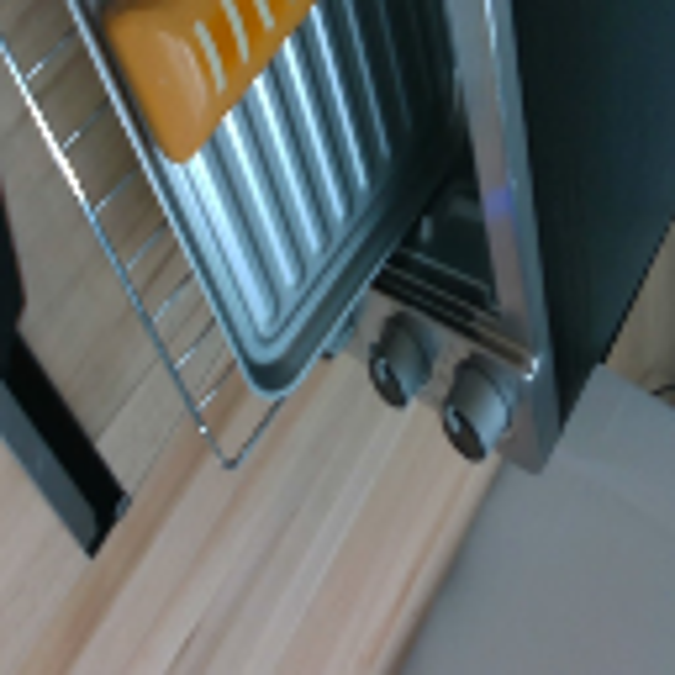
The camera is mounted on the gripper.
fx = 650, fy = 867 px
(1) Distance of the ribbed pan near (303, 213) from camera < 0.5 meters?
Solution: yes
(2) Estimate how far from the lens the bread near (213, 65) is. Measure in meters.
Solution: ~0.268 meters
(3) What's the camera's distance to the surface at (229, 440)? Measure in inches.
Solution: ~19.1 inches
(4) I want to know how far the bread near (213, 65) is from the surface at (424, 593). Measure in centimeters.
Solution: ~54.7 centimeters
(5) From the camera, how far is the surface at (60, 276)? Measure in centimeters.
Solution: ~37.7 centimeters
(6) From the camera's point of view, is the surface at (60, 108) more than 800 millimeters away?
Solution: no
